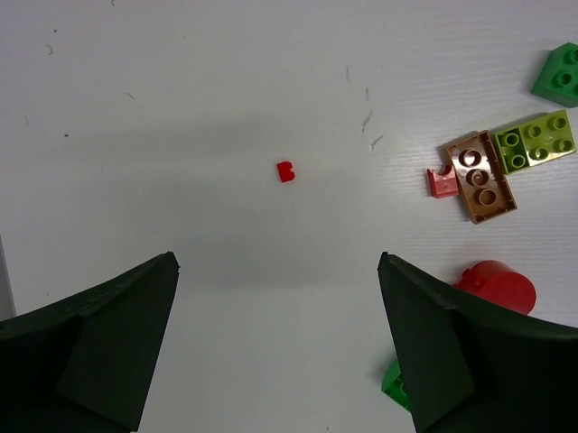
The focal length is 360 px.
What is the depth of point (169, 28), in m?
0.29
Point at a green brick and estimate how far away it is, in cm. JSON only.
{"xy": [540, 140], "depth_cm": 24.6}
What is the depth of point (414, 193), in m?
0.28
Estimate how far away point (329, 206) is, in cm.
29.1
